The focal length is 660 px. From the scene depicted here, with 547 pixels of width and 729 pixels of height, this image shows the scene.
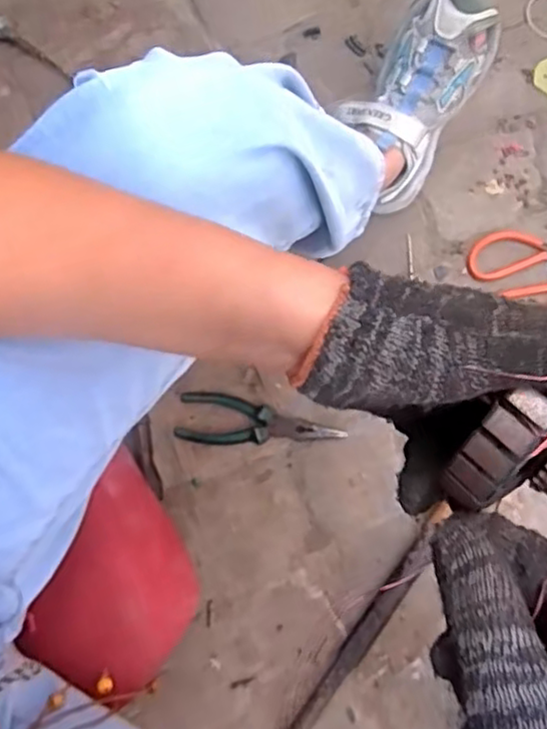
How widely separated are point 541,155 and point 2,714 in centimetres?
74.1

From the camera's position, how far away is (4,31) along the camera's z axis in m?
0.83

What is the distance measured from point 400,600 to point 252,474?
0.681 feet

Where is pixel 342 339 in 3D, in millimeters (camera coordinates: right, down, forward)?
(24, -9, 231)

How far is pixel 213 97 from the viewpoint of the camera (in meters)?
0.31

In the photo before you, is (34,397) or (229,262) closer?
(229,262)

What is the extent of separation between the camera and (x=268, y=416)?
2.472 ft

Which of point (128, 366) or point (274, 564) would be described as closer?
point (128, 366)

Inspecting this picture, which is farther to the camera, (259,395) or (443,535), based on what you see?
(259,395)

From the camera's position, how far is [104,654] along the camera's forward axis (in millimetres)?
542

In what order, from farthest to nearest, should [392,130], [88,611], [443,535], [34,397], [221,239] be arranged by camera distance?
[392,130], [88,611], [34,397], [221,239], [443,535]

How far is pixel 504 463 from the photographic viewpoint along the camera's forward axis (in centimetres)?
23.3

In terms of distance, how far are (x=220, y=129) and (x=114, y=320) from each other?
0.360ft

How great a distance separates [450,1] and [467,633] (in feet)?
1.93

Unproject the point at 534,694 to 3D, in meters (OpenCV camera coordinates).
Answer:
(0.078, 0.097, 0.201)

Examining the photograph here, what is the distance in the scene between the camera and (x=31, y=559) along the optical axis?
470mm

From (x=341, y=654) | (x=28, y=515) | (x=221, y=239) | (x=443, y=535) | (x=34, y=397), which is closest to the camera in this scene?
(x=443, y=535)

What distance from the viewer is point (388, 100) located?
65.0 cm

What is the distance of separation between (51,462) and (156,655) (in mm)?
225

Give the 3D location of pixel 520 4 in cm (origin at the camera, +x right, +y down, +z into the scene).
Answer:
(31.2, -45.6, 78.0)

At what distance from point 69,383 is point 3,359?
35 millimetres

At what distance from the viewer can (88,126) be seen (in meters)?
0.31

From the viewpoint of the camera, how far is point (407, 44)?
25.09 inches
